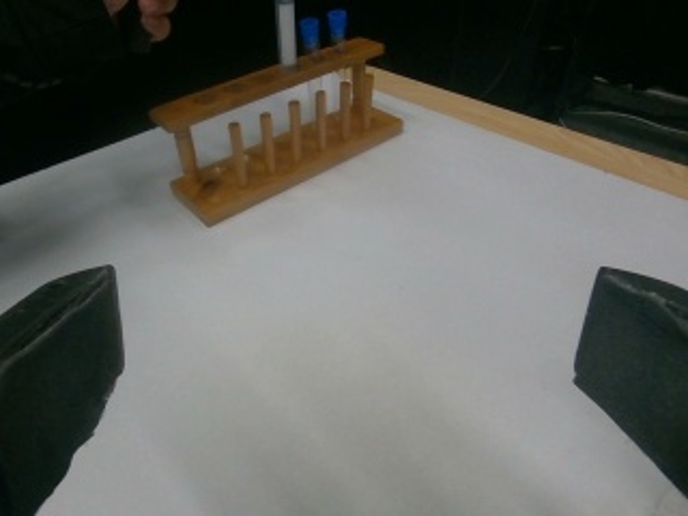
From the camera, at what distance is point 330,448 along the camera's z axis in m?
0.25

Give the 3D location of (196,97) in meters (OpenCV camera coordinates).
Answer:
(-0.124, -0.134, 0.380)

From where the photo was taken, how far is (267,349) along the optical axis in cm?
29.3

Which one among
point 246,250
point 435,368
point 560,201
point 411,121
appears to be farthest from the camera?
point 411,121

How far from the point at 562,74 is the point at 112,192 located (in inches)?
62.59

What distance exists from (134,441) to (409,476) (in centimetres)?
14.7

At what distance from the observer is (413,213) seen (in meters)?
0.40

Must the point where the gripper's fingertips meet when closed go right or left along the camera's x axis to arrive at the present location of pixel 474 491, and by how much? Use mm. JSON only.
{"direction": "right", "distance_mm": 64}

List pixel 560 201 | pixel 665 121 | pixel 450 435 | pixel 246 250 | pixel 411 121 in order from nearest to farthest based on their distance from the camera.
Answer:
1. pixel 450 435
2. pixel 246 250
3. pixel 560 201
4. pixel 411 121
5. pixel 665 121

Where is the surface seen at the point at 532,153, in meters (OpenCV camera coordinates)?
(0.180, -0.101, 0.469)

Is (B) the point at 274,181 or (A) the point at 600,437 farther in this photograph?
(B) the point at 274,181

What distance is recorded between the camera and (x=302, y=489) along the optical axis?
0.754 feet

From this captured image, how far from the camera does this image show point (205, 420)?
256mm

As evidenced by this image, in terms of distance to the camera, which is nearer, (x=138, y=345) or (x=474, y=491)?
(x=474, y=491)

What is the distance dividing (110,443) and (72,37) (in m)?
0.27

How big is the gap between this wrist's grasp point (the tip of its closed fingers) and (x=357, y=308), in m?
0.21

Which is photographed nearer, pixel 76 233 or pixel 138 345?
pixel 138 345

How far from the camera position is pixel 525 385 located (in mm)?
276

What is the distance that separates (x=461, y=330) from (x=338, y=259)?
0.339ft

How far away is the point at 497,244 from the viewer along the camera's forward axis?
0.37 m

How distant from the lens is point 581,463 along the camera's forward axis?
244mm

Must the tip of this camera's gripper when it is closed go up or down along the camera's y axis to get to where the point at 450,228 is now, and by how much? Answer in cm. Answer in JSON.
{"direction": "up", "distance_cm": 3.0}

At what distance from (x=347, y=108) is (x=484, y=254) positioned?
198 mm

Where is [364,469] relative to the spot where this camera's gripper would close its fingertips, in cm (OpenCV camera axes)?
(1.2, 10.1, 12.5)

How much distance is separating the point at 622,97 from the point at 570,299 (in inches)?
78.72

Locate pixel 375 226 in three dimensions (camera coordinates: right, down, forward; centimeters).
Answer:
(2.4, -2.5, 38.6)

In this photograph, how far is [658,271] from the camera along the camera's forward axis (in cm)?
34.6
